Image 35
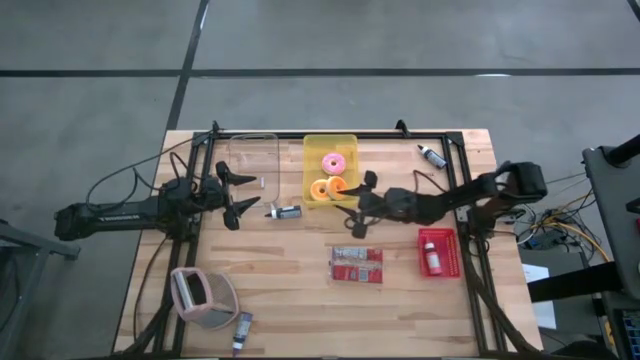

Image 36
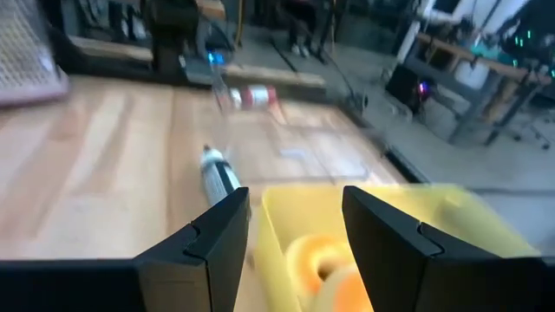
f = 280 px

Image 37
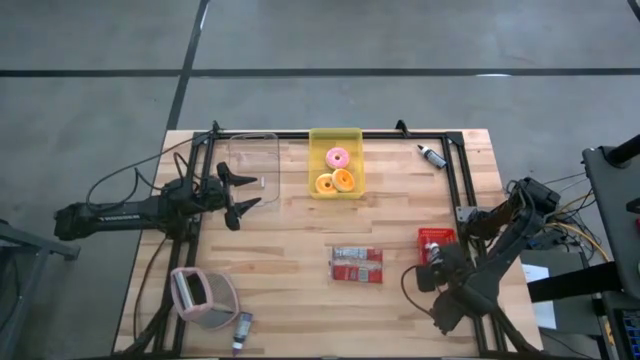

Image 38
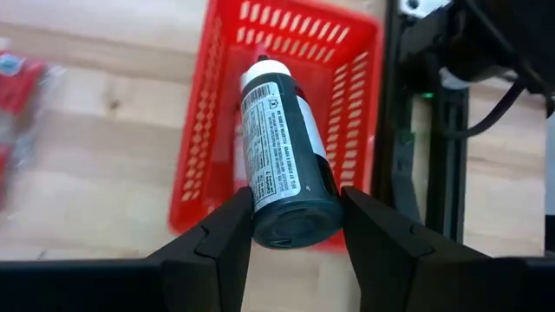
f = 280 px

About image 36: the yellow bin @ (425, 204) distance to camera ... 33.5 cm
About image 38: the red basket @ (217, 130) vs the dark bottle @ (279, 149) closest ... the dark bottle
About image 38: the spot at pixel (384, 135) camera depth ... 22.3 cm
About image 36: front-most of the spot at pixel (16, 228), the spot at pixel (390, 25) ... the spot at pixel (16, 228)
